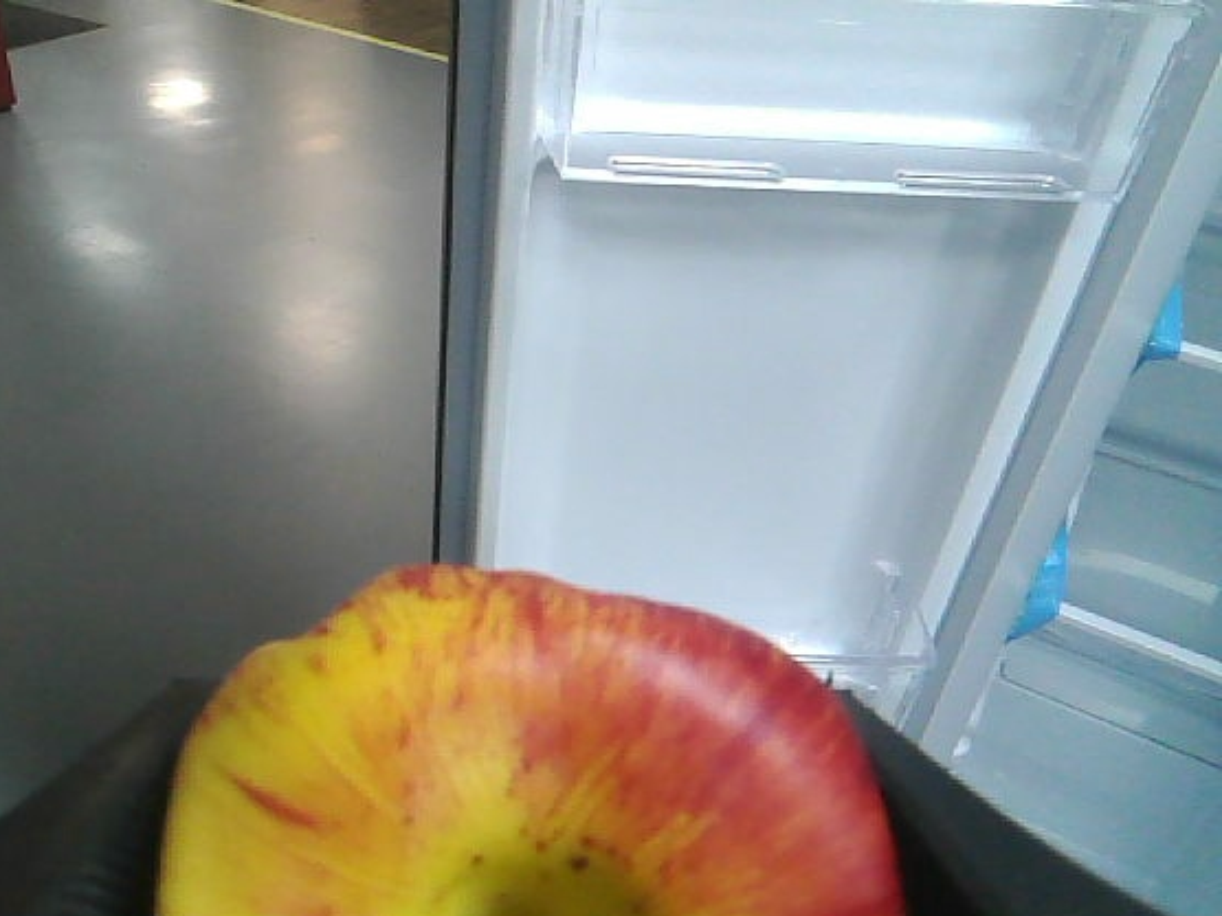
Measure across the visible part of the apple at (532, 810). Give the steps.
True span: about 5.7 cm
Edges: (170, 810), (882, 810)
Span in the image = 882 - 170 = 712 px
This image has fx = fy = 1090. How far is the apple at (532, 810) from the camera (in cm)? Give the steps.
Depth = focal length * true span / span in the image = 1090 * 5.7 / 712 = 8.7 cm
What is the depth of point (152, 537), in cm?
196.5
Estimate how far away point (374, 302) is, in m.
2.721
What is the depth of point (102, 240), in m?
2.968
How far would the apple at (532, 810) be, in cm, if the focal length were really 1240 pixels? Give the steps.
Depth = focal length * true span / span in the image = 1240 * 5.7 / 712 = 9.9 cm
